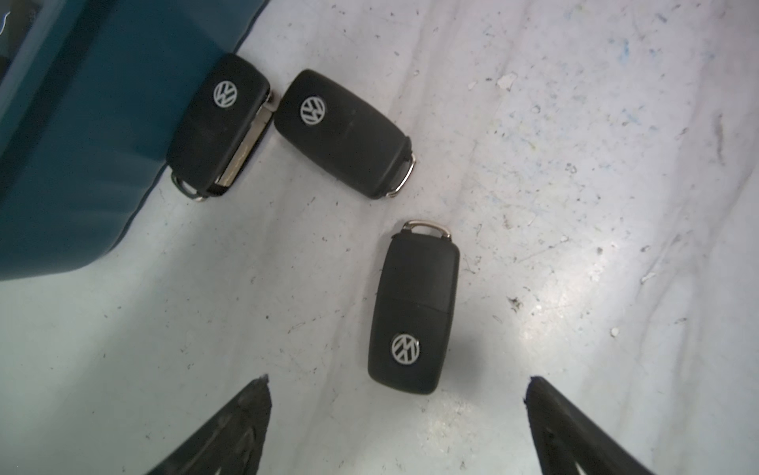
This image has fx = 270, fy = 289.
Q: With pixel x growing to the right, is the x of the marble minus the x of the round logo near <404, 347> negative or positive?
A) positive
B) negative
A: A
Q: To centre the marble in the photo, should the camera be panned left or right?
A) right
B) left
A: A
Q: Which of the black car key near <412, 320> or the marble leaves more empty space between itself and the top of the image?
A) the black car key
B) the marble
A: A
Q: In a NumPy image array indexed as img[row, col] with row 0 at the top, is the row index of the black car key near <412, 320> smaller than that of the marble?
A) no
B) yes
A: A
